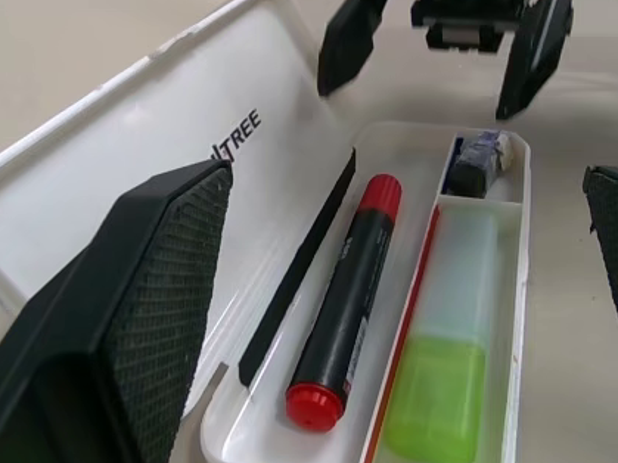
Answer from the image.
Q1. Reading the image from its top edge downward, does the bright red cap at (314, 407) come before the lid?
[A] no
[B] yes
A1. A

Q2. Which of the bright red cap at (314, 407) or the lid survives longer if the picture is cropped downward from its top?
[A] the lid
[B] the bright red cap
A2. B

